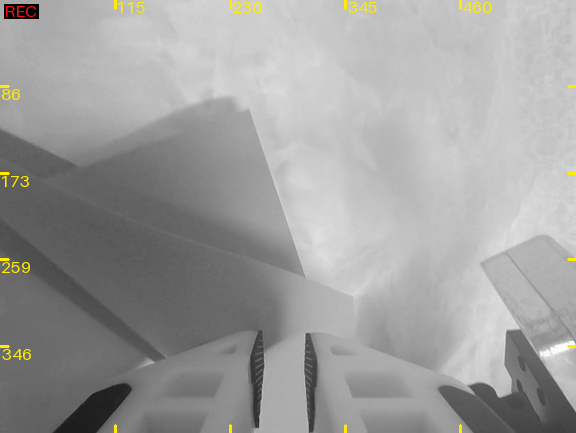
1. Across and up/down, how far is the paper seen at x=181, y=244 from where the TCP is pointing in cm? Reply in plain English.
Move 2.6 centimeters to the left and 2.8 centimeters up to align with the paper seen at x=181, y=244.
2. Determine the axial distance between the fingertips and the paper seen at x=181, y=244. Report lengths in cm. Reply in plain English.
0.7 centimeters in the pointing direction.
